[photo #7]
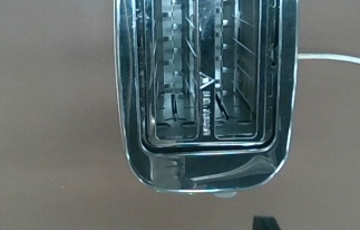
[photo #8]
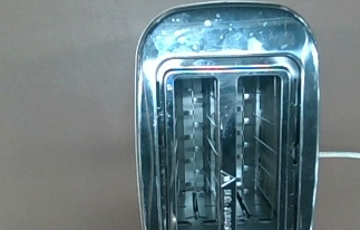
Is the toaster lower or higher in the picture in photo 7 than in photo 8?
higher
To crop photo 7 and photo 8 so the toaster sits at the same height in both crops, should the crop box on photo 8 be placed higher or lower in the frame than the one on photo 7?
lower
